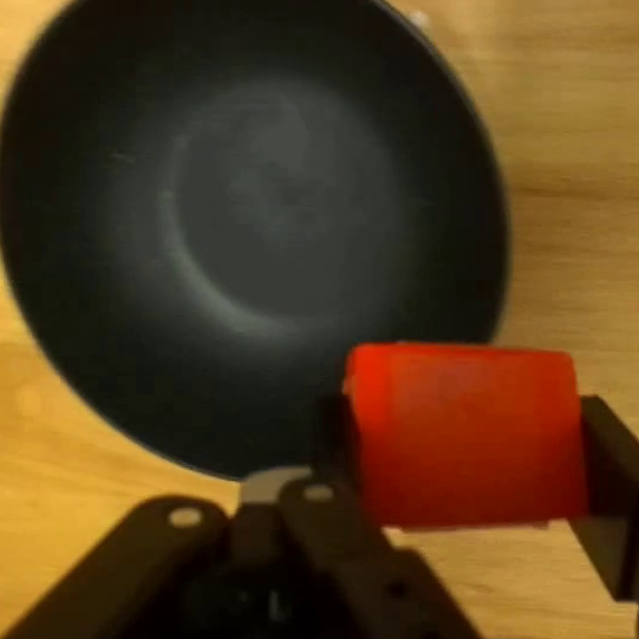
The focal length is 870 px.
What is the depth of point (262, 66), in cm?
30.9
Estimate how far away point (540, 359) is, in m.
0.157
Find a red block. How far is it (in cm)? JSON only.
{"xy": [471, 432], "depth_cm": 15.2}
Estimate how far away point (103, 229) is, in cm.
33.6
